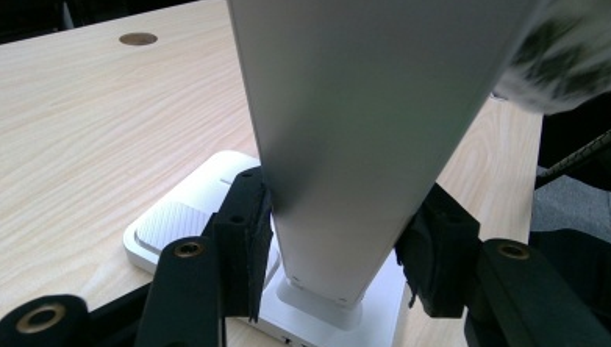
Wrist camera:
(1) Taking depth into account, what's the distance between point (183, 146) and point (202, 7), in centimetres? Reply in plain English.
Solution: Close to 42.1 cm.
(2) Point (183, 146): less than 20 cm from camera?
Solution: no
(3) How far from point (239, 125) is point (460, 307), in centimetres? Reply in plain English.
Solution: approx 29.1 cm
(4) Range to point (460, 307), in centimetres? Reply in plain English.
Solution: 8.2 cm or so.
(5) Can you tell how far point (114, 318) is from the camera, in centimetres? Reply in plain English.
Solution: Its depth is about 6.5 cm.
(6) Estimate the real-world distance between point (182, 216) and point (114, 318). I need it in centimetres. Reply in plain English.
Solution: Looks like 16.1 cm.
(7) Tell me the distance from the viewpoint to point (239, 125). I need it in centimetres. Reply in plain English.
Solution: Maybe 34.2 cm.
